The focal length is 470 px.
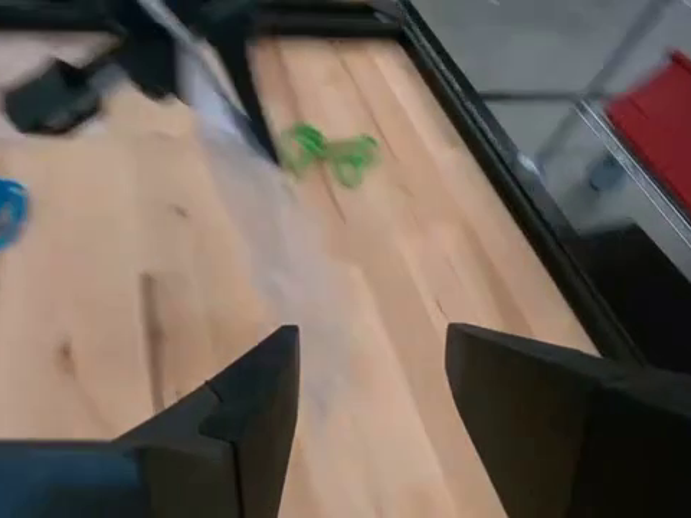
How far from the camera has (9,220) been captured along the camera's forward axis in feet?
1.130

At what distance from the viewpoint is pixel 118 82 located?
23.1 cm

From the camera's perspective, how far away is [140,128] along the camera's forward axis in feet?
1.433

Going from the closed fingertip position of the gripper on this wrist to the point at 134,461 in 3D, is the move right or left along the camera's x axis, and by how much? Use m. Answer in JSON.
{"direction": "left", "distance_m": 0.024}

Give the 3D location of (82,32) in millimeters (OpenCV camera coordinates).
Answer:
(-289, -249, 499)

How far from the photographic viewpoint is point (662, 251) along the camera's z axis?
750mm

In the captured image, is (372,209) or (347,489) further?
(372,209)

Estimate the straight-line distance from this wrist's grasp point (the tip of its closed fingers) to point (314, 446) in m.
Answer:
0.224

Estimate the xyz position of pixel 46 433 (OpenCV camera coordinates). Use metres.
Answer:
(-0.180, 0.106, 0.271)

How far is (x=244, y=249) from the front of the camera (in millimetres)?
384

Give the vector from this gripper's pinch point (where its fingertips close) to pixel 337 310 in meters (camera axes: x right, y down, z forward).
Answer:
(-0.013, 0.022, 0.263)

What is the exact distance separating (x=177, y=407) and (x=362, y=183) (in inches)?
16.17

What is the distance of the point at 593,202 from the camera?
1.722 meters

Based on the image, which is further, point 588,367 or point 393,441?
point 393,441

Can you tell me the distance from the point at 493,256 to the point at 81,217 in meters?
0.363

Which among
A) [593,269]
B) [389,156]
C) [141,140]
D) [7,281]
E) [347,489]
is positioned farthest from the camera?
[593,269]

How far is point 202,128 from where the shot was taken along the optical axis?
1.497 ft

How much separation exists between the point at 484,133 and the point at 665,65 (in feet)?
3.397

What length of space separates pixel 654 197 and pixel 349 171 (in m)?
1.074

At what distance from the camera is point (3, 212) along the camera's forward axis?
13.66 inches

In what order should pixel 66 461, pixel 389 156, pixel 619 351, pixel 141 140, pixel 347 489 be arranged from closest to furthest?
pixel 66 461 → pixel 347 489 → pixel 619 351 → pixel 141 140 → pixel 389 156

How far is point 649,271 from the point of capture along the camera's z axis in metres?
0.715

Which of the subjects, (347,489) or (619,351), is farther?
(619,351)

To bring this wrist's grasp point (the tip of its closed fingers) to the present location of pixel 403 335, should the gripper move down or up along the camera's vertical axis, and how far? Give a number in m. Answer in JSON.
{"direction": "down", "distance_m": 0.042}

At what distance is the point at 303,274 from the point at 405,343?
0.325 ft

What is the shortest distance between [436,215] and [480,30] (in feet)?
7.579

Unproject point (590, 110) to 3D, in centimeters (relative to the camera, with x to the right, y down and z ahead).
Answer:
(70.5, -42.9, 136.2)
